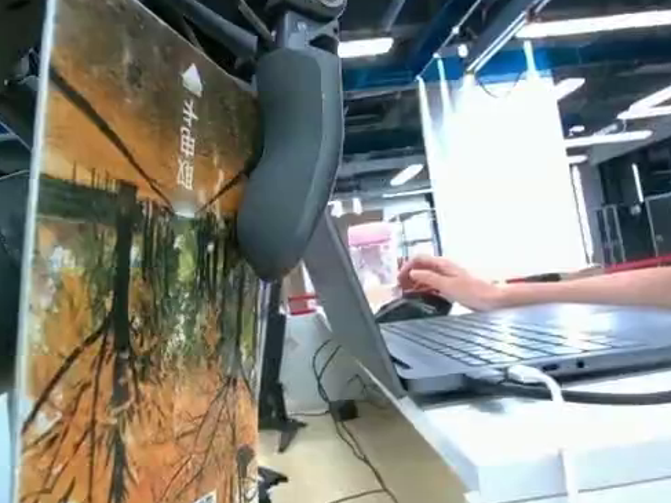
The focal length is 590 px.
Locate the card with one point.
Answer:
(138, 308)

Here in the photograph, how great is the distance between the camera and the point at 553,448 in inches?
8.71

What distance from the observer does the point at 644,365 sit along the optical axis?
0.332 meters

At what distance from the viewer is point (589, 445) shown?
0.725 ft

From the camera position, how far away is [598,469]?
0.218 m

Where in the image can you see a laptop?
(564, 339)
